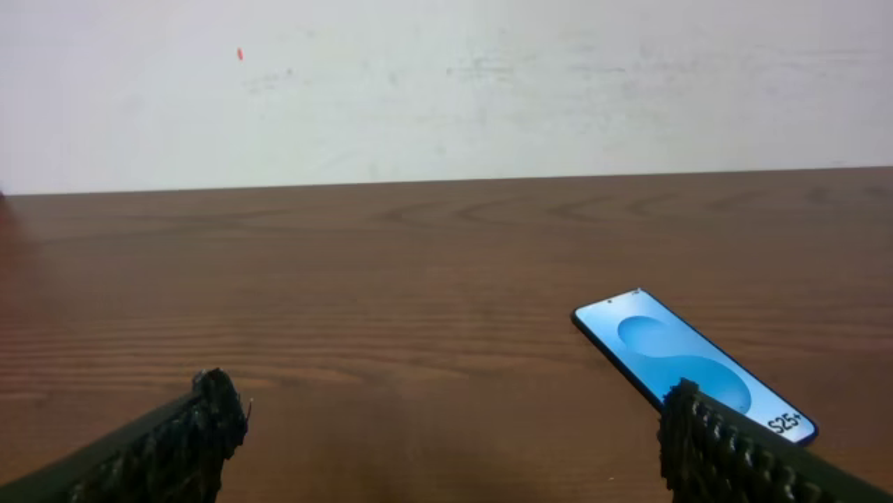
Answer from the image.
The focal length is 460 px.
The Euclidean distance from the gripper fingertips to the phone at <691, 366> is 11.0 inches.
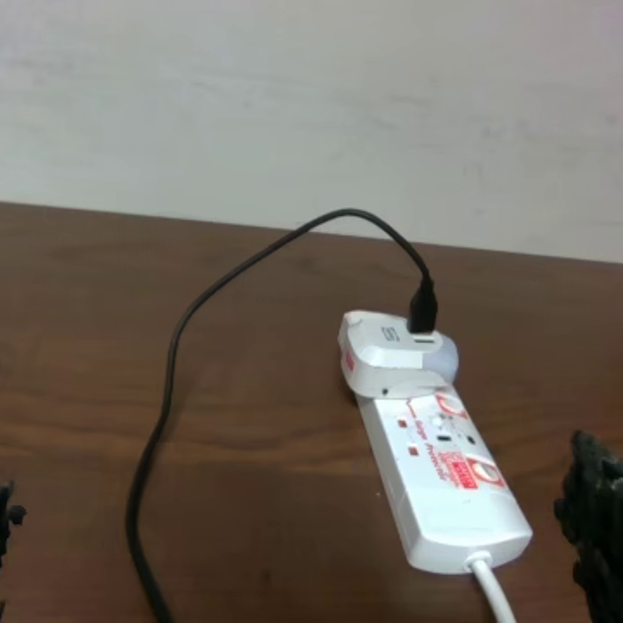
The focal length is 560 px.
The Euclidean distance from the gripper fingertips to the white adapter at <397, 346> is 10.4 inches.
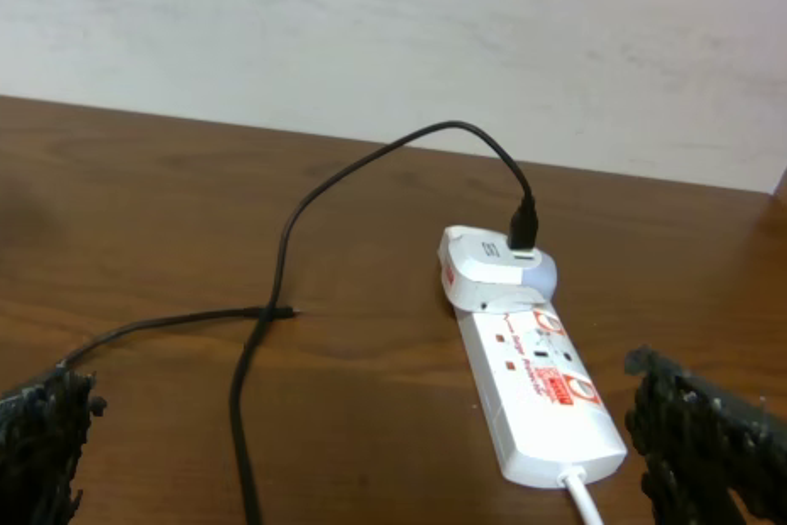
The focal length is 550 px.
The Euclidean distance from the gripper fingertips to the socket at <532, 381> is 9.0 inches.
